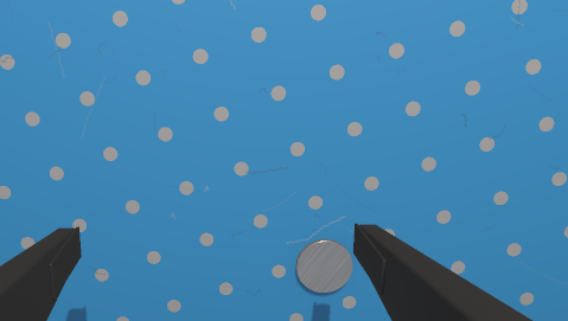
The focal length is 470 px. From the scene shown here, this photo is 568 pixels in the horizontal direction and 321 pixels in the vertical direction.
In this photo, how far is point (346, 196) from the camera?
184 mm

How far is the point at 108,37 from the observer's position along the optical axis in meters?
0.158

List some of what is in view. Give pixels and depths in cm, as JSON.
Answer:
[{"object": "coin", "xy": [324, 265], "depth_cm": 18.7}]

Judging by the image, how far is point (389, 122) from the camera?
0.179 metres

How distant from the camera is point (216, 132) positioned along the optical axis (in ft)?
0.561

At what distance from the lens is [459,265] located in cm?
19.6

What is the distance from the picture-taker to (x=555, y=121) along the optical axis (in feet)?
0.615

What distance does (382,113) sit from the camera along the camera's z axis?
178 millimetres

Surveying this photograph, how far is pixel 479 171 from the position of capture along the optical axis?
0.617 feet
